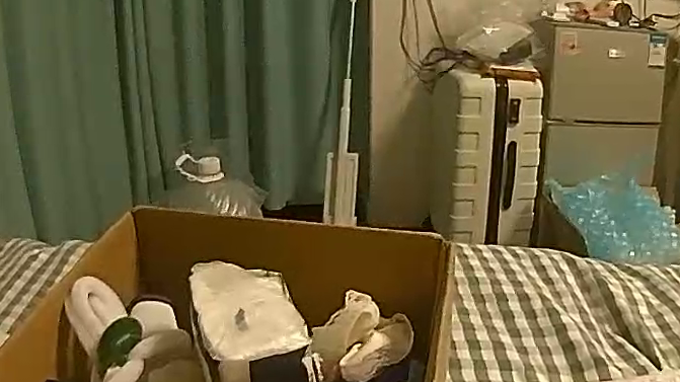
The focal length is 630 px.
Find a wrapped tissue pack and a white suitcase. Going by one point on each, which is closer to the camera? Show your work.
Wrapped tissue pack: at (254, 350), depth ≈ 28.1 cm
White suitcase: at (493, 157), depth ≈ 183.0 cm
Depths: 28.1 < 183.0
Closer to the camera: wrapped tissue pack
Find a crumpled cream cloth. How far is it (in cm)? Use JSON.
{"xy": [361, 334], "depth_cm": 37.4}
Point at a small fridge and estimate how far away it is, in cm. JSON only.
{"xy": [599, 106], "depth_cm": 179.4}
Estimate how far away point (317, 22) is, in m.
2.161
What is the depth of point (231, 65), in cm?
219.0
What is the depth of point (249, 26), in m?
2.166
